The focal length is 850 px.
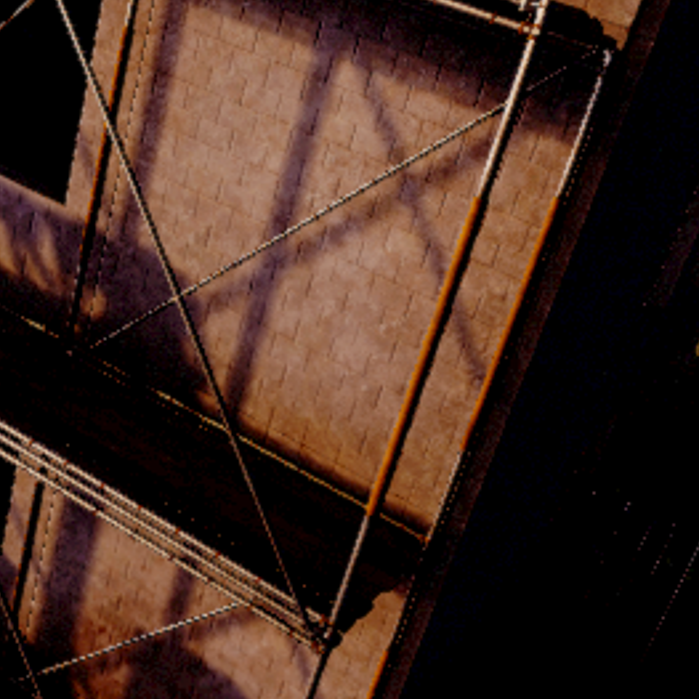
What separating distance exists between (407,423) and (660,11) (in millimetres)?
3347

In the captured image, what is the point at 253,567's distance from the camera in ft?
19.7

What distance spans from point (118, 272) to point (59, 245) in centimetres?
74

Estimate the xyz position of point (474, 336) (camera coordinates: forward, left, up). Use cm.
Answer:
(658, -101, 9)

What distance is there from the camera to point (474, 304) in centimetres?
654

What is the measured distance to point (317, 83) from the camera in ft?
22.7

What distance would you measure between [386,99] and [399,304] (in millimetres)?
1585

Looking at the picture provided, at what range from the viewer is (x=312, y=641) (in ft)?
18.5

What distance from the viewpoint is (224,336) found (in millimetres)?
7810

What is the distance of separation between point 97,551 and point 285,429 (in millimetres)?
2821

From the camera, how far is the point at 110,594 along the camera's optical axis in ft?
29.8

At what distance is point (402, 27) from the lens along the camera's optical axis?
6493mm

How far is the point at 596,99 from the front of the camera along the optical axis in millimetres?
5591

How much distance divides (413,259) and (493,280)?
2.26 feet

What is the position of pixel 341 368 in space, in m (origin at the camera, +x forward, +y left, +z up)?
(7.24, 0.03, -0.17)

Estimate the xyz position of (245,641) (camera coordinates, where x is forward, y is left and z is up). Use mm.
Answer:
(8281, 945, -2824)

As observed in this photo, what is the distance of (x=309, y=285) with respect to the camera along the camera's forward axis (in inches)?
286
